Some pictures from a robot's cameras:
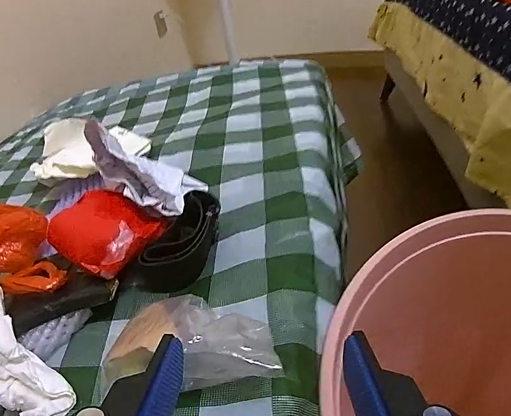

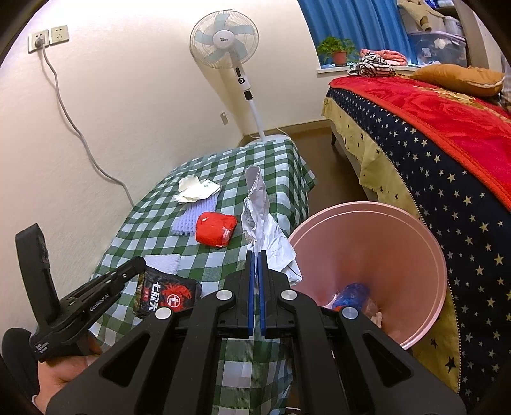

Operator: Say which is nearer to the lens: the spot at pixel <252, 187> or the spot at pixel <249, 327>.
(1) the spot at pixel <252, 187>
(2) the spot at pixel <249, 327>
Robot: 2
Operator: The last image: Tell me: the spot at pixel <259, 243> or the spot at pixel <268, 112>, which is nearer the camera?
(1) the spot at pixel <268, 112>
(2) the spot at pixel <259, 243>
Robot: 2
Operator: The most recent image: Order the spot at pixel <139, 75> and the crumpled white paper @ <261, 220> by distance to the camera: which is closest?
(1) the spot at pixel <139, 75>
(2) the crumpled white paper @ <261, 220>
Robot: 2
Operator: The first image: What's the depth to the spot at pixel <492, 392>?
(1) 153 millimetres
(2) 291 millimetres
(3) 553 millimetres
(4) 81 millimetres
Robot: 2
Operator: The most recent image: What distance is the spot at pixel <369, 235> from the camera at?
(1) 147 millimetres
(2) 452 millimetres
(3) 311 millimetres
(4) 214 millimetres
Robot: 3
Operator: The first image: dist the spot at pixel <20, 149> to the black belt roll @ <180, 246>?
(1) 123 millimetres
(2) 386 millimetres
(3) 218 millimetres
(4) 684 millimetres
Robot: 2
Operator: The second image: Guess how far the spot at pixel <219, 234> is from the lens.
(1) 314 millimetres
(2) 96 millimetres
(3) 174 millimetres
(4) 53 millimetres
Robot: 1
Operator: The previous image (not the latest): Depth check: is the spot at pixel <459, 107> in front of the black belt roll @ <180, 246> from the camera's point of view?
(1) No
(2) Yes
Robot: 1
